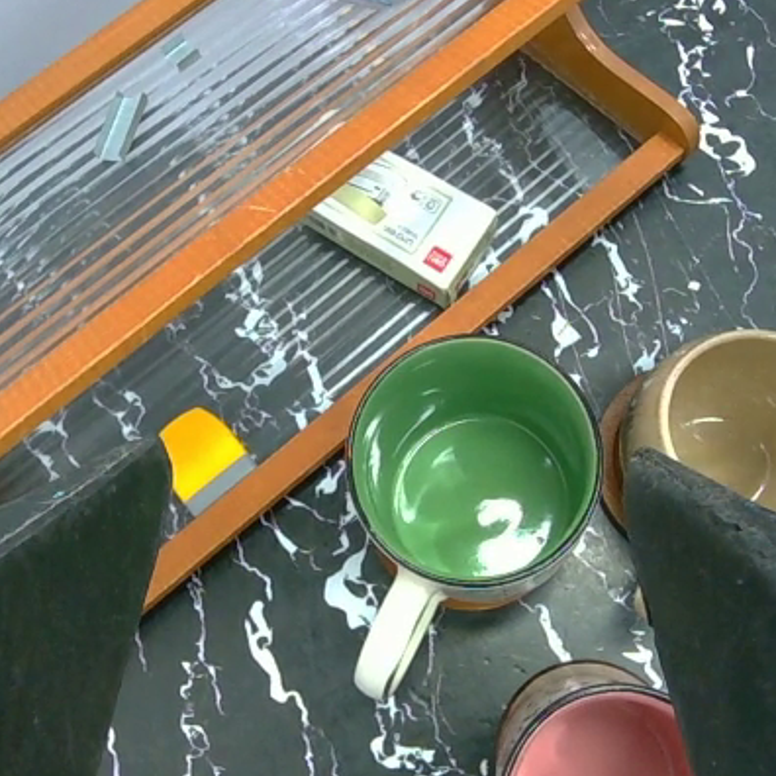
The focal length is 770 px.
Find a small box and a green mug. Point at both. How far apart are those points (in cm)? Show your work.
Small box: at (396, 216), depth ≈ 43.4 cm
Green mug: at (475, 455), depth ≈ 40.1 cm
Gap across the image ≈ 13.7 cm
Depth gap = 43.4 - 40.1 = 3.3 cm
Distance = √(gap across the image² + depth gap²) = √(13.7² + 3.3²) = 14.1 cm
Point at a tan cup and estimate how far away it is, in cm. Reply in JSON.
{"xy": [749, 406], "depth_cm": 37.9}
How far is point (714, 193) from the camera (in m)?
0.461
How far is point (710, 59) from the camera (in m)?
0.495
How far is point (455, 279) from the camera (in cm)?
42.6
